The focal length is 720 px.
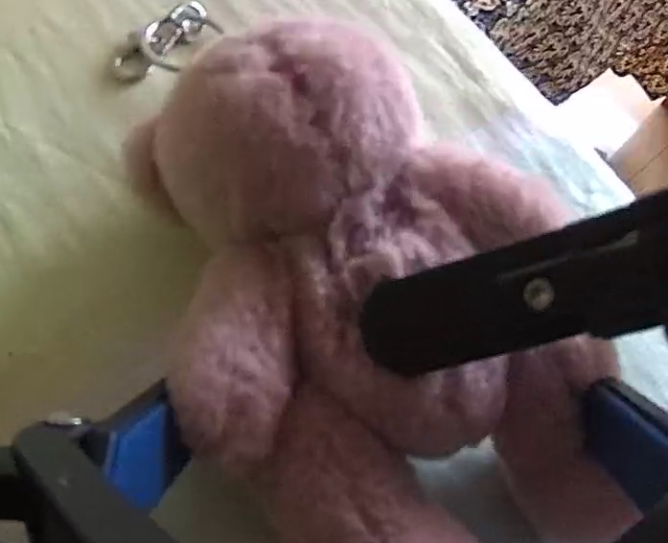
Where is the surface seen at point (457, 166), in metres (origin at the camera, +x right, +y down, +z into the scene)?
(0.026, -0.022, 0.148)

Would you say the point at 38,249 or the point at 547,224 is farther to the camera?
the point at 38,249

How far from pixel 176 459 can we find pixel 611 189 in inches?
6.51

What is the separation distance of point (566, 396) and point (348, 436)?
0.043 metres

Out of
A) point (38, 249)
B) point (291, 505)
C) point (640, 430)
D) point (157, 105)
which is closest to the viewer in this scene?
point (640, 430)

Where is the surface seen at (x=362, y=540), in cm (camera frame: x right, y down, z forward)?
(0.5, 5.0, 12.6)

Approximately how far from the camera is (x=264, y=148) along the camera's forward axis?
13.8cm

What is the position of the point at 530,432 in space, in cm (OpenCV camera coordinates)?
(3.9, 3.3, 13.8)

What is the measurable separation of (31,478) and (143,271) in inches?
3.96

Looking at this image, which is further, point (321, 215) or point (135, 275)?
point (135, 275)

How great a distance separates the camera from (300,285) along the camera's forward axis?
139 mm

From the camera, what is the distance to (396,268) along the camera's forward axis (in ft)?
0.449

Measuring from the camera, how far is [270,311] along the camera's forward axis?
13.8cm

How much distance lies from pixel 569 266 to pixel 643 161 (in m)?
1.223

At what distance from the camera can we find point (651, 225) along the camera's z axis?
79mm

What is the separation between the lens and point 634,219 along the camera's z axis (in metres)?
0.082

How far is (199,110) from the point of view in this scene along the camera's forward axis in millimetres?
143

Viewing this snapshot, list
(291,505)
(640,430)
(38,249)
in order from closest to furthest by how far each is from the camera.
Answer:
(640,430) < (291,505) < (38,249)

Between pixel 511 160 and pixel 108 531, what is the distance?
177mm

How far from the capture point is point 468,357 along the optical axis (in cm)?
12.1

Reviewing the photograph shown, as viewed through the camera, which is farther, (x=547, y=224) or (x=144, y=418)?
(x=547, y=224)

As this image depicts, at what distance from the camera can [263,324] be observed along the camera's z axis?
136 mm
